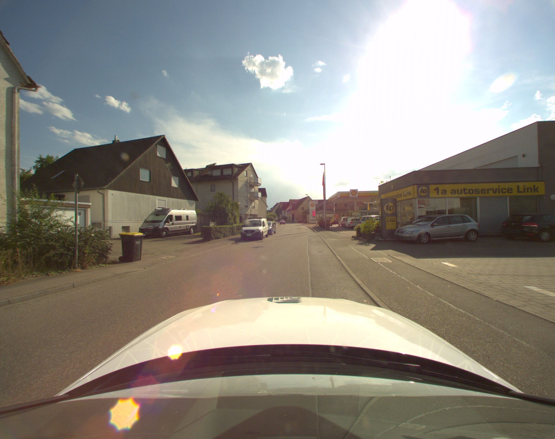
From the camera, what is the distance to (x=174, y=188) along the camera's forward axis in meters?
22.9

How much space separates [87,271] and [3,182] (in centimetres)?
496

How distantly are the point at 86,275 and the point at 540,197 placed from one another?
2240 cm

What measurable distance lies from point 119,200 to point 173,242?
7.42m

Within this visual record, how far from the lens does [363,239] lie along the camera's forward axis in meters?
13.4

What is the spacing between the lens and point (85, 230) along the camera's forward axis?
704 cm

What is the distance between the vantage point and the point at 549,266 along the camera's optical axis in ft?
19.0

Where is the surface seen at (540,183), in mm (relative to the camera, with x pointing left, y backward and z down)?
(-15630, -12542, -2047)

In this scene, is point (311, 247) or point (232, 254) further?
point (311, 247)

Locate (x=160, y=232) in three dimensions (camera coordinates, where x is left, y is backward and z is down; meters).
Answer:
(10.10, -17.39, 1.14)

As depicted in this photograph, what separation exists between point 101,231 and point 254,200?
3484 cm

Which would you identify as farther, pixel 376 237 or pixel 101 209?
pixel 101 209

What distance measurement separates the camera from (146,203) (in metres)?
19.8

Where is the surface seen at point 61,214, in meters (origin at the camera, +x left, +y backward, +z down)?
(7.20, -6.81, -0.12)

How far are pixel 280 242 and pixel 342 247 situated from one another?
465 centimetres

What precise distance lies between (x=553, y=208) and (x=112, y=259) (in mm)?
23608

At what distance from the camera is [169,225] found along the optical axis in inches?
723

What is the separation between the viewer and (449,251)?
861 cm

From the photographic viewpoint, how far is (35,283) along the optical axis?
15.9 ft

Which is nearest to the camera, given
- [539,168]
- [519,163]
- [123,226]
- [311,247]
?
[311,247]

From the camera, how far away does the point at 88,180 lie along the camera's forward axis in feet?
57.5

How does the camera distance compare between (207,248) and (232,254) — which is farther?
(207,248)

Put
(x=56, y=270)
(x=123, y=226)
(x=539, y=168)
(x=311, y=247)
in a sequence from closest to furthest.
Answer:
(x=56, y=270) < (x=311, y=247) < (x=539, y=168) < (x=123, y=226)
